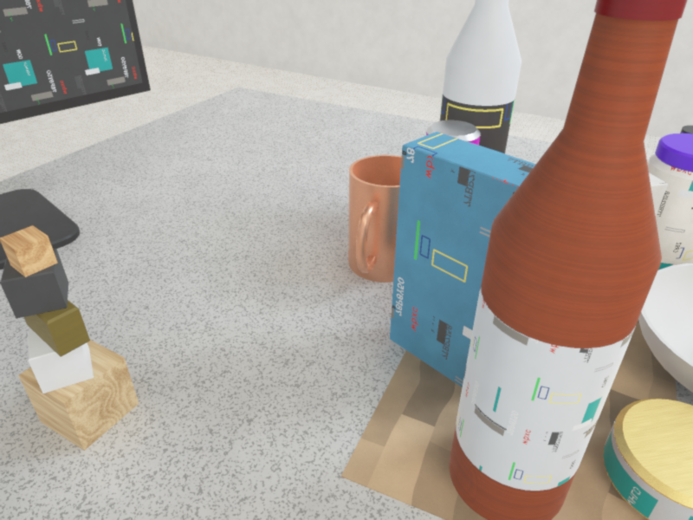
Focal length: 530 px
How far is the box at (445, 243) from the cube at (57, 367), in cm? 27.2 cm.
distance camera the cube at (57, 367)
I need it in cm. 34.4 cm.
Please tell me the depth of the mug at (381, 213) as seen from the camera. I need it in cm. 49.4 cm.
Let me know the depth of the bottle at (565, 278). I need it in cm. 22.3 cm.
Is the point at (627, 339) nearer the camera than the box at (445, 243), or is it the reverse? The point at (627, 339).
